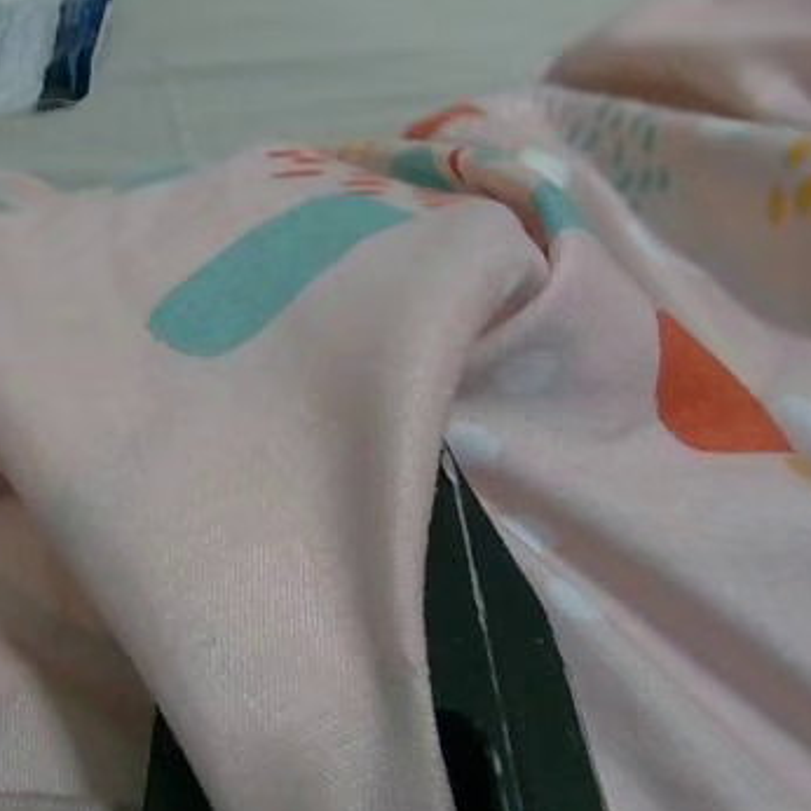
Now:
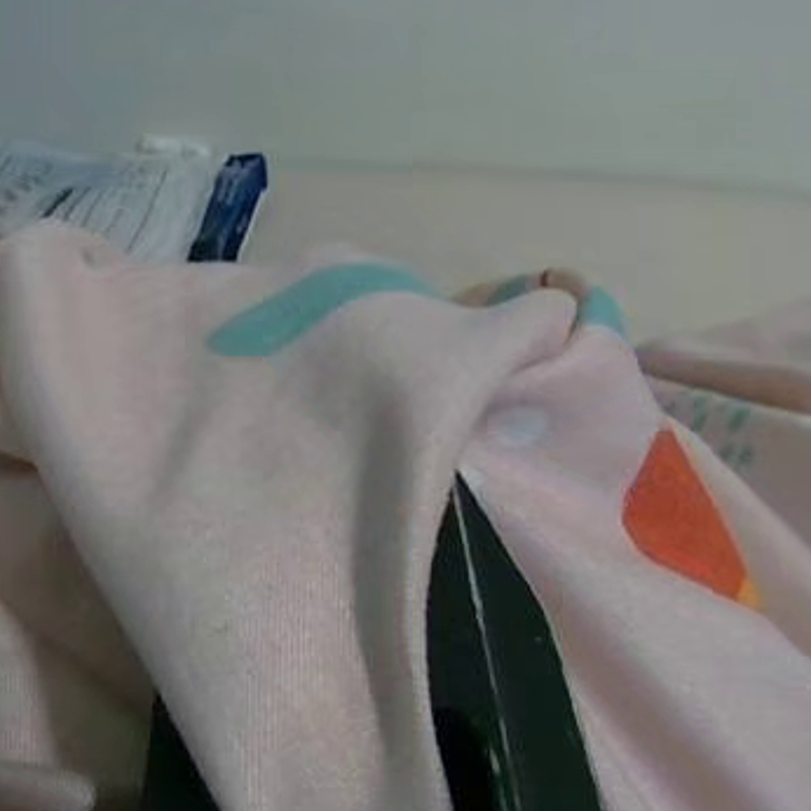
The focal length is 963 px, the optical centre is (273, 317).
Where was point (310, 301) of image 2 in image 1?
moved
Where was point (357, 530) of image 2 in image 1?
moved
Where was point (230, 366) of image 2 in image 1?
moved
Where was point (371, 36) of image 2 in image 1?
out of view
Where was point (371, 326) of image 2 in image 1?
moved
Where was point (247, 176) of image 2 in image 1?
out of view
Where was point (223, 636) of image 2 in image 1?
moved
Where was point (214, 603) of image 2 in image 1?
moved
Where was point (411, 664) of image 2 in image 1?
on the gripper
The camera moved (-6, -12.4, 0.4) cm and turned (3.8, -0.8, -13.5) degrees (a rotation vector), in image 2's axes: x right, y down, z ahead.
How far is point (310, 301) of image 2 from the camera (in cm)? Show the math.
Match in image 1: it moved, so can't triangulate
Depth by eye ≈ 11.6 cm
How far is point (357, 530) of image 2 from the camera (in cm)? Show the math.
Match in image 1: it moved, so can't triangulate
Depth by eye ≈ 7.8 cm
